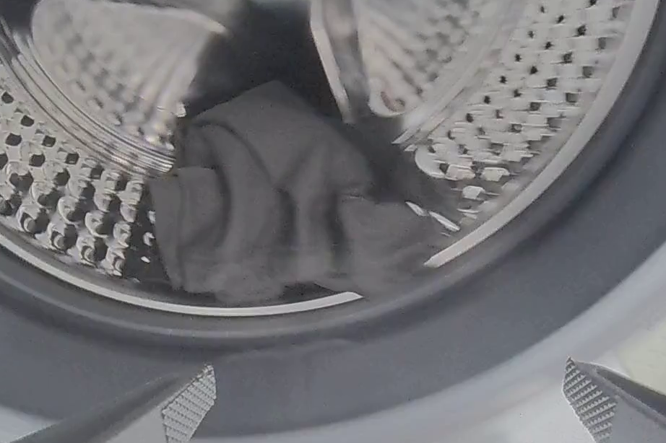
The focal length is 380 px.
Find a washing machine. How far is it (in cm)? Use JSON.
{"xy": [383, 179], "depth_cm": 22.9}
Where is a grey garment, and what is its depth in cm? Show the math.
Position in the image: (273, 202)
Endpoints: (202, 293), (356, 145)
Apparent span = √((356 − 202)² + (293 − 145)²) = 214 px
Actual span ≈ 12.3 cm
Depth = focal length × actual span / apparent span = 380 × 12.3 / 214 = 21.8 cm
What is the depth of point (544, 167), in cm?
20.3
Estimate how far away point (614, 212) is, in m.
0.157
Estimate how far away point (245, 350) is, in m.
0.188
